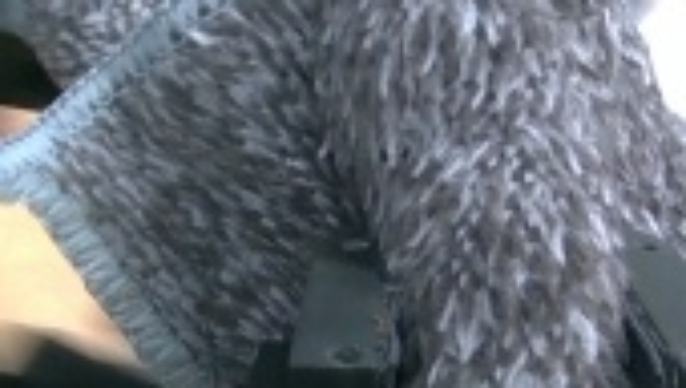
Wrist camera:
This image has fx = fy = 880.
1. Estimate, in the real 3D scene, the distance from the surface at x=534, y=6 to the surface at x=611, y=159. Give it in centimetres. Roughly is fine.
2 centimeters
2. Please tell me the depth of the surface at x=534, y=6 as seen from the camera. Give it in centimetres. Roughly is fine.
10 centimeters
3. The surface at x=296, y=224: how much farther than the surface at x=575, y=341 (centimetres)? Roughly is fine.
2 centimeters
